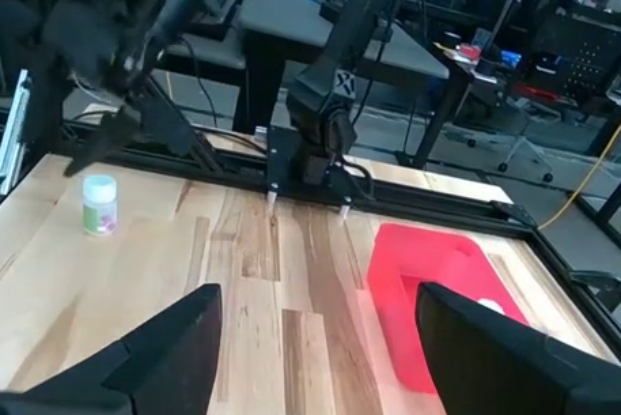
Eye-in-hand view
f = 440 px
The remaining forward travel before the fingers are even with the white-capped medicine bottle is 13.0 inches.
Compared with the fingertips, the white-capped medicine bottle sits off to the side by 7.6 inches to the left.
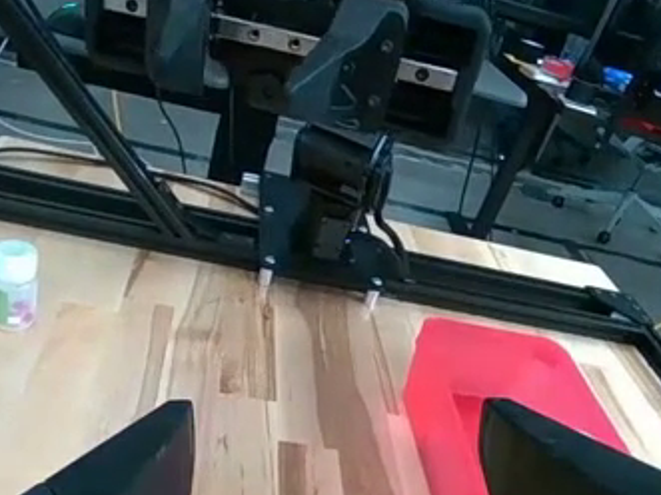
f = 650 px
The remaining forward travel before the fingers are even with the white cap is 13.1 inches.
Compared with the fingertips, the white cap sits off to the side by 7.8 inches to the left.
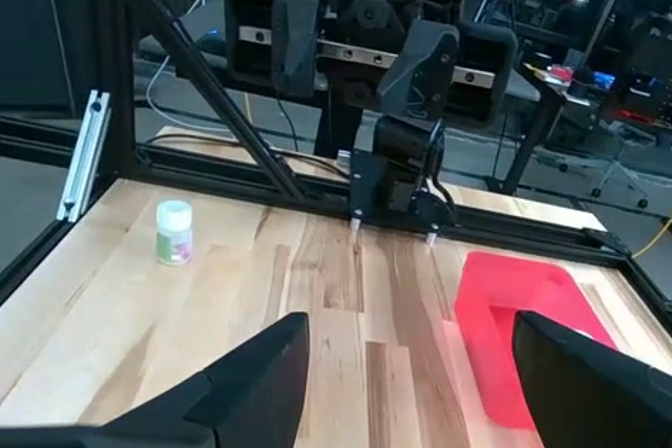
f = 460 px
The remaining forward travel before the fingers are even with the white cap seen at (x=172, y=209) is 13.1 inches.
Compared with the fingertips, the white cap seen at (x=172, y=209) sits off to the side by 8.1 inches to the left.
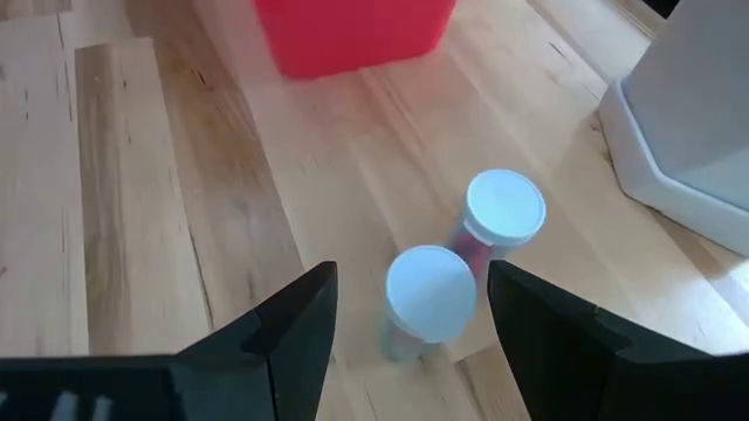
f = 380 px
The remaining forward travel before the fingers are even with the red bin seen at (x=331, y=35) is 5.2 inches.
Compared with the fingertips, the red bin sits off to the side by 1.5 inches to the left.
